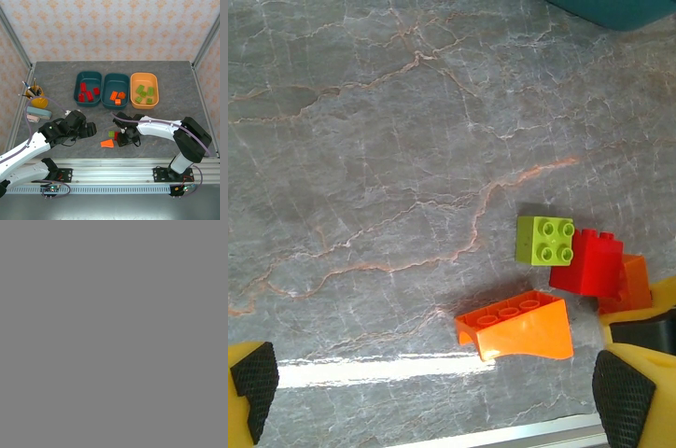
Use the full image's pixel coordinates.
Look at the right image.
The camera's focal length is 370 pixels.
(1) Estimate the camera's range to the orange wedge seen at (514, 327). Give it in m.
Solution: The camera is 0.216 m from the orange wedge seen at (514, 327).
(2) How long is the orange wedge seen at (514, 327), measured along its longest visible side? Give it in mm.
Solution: I'd put the orange wedge seen at (514, 327) at 71 mm.
